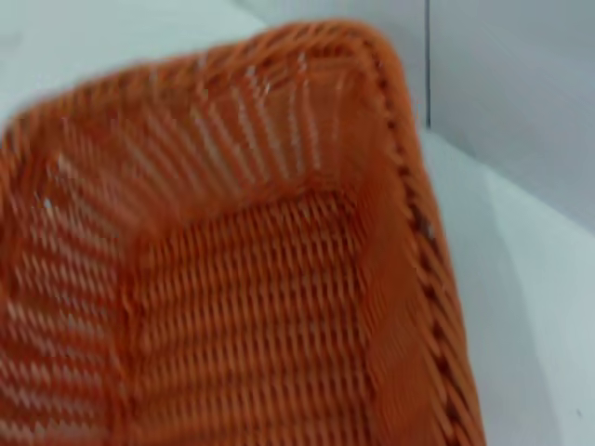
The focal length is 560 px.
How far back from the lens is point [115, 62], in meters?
Approximately 0.45 meters.

